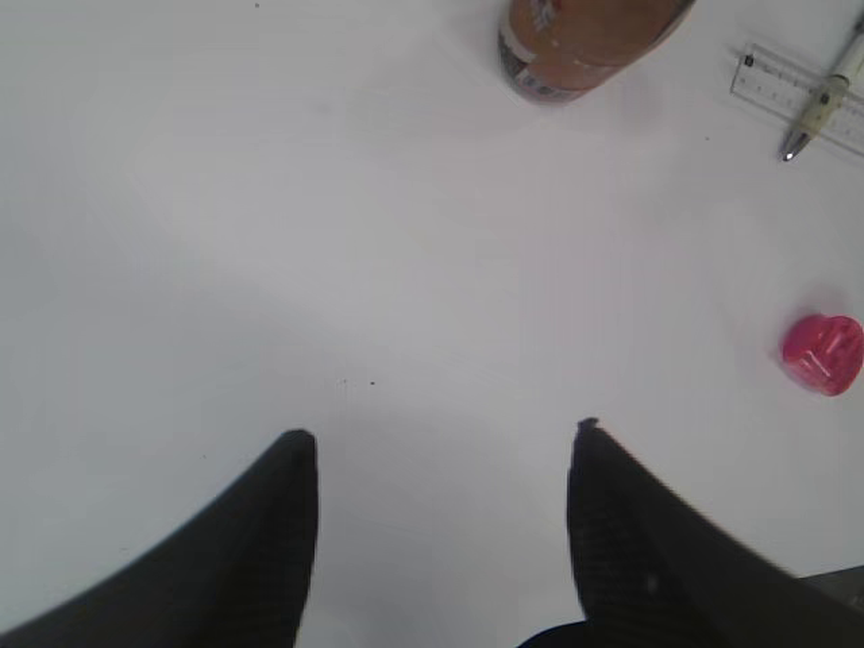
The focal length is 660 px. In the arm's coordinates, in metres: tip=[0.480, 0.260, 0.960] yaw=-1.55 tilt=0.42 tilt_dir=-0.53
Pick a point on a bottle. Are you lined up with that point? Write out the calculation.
Bottle: at (583, 49)
Spot straight below the gripper: (343, 361)
Gap right in the picture ~ 0.087 m
Gap up in the picture ~ 0.130 m
Picture right, in the arm's axes = (cos(yaw), sin(yaw)) = (cos(-1.55), sin(-1.55)) = (0.021, -1.000)
Picture up, in the arm's axes = (-sin(yaw), cos(yaw)) = (1.000, 0.021)
Move = gap right * picture right + gap up * picture up = 0.087 * (0.021, -1.000) + 0.130 * (1.000, 0.021) = (0.132, -0.084) m
Target = tip + move = (0.480, 0.260) + (0.132, -0.084) = (0.612, 0.176) m
Distance to move = sqrt(0.132**2 + (-0.084)**2) = 0.156 m
Lined up (within 0.02 m)? 0.156 >= 0.02, so no
